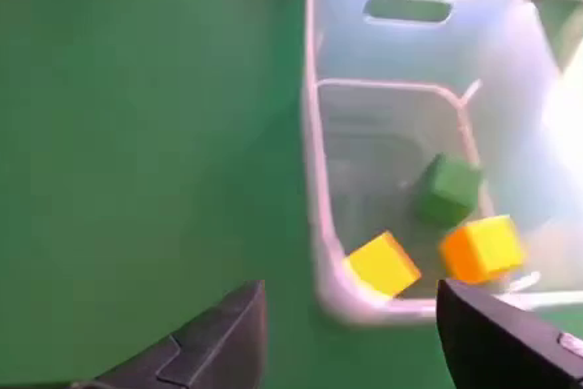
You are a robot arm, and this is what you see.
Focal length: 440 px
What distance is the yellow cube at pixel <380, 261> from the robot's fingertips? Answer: 11.8 cm, roughly.
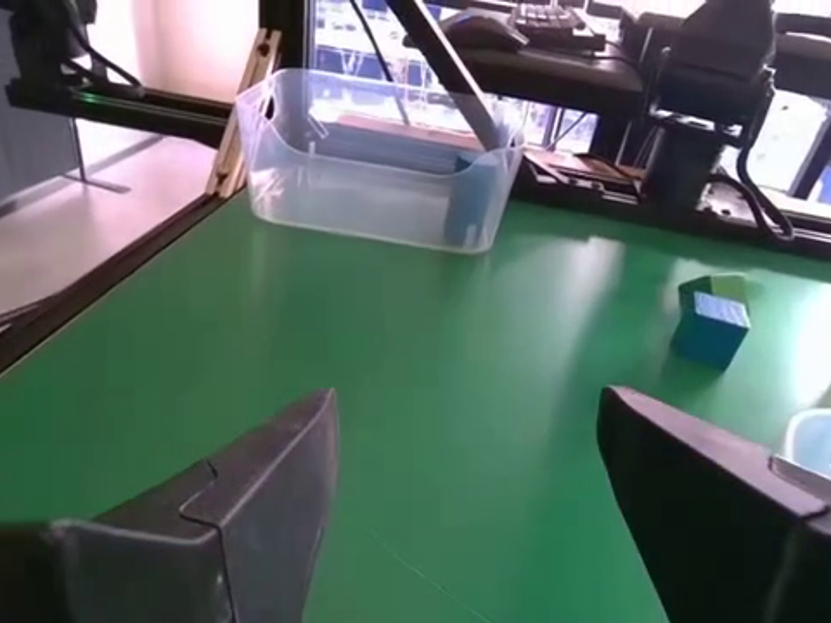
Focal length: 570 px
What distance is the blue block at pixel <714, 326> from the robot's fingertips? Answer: 25.7 cm, roughly.
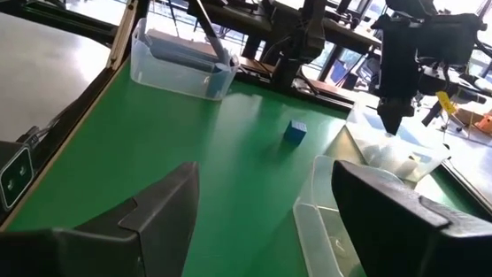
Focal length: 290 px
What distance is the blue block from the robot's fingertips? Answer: 42.3 cm, roughly.
